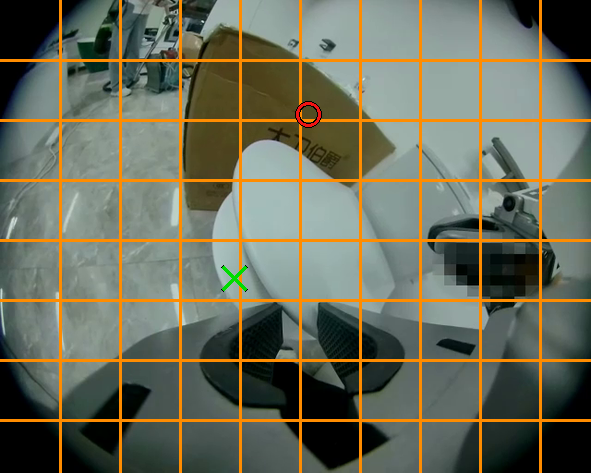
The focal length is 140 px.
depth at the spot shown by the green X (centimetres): 15.3
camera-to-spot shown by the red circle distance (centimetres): 33.5
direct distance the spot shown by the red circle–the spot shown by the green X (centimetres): 45.9
